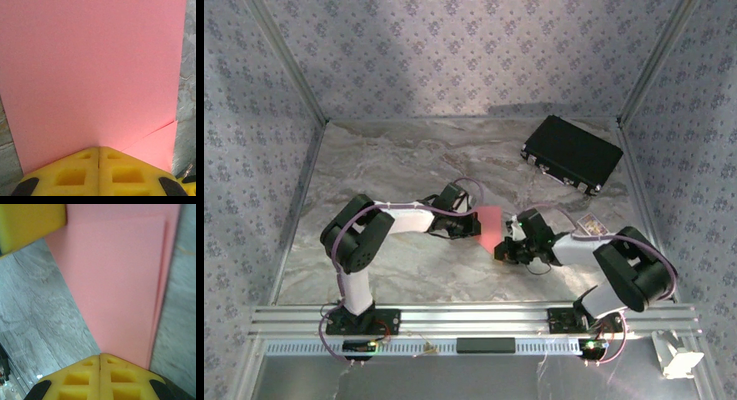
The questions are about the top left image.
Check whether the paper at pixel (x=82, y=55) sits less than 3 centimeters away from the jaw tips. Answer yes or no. no
